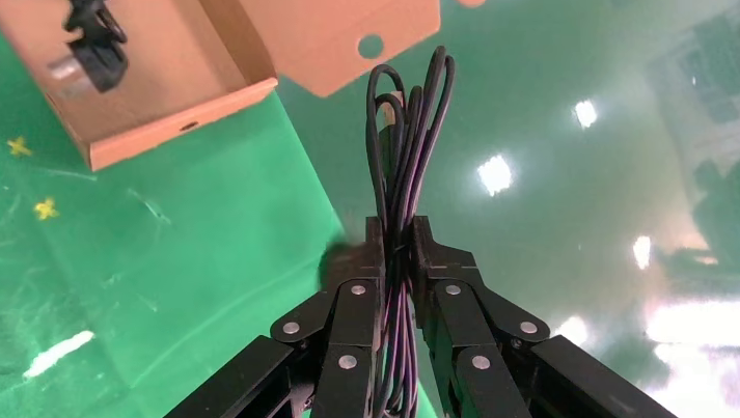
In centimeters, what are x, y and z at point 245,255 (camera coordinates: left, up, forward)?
(11.9, -4.5, 43.1)

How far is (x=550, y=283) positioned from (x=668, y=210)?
455 millimetres

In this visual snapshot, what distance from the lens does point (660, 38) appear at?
3.701 feet

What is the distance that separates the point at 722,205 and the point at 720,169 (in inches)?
4.21

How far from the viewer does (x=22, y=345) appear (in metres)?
0.328

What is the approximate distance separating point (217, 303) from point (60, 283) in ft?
0.398

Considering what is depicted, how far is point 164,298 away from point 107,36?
9.11 inches

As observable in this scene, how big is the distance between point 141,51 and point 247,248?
209 millimetres

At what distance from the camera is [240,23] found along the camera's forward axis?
439mm

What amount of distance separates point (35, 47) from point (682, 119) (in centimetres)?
125.2

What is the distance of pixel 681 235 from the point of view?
37.61 inches

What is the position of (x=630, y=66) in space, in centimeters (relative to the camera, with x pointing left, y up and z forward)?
(-57.2, 31.2, 100.1)

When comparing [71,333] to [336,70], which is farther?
[336,70]

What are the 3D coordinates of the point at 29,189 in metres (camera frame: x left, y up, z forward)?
(0.269, 0.015, 0.356)

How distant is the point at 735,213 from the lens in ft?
3.748

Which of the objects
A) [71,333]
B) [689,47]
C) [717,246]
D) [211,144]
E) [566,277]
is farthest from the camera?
[689,47]

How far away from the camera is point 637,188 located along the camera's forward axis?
90.2 cm

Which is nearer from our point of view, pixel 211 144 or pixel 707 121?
pixel 211 144

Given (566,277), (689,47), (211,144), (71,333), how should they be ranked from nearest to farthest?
(71,333) → (211,144) → (566,277) → (689,47)

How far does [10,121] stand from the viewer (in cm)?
36.2

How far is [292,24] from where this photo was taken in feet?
1.397

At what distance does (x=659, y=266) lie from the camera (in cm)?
88.1
